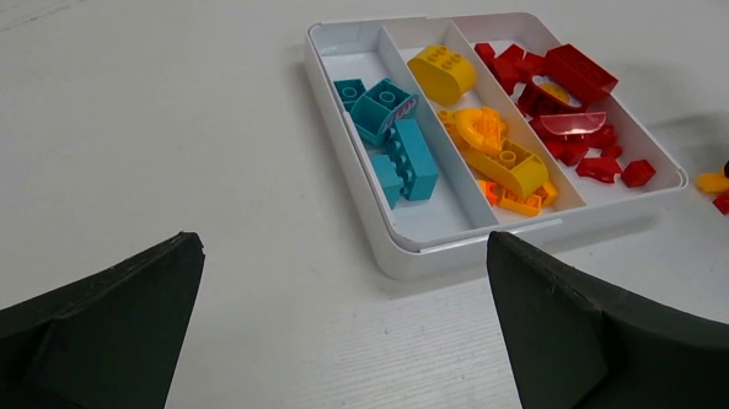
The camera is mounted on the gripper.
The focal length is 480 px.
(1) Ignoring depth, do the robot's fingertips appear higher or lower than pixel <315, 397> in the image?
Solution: higher
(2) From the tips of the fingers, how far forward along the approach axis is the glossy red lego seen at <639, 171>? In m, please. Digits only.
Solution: 0.197
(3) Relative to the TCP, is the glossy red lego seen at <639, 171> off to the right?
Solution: yes
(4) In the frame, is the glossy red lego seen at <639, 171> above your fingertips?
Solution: yes
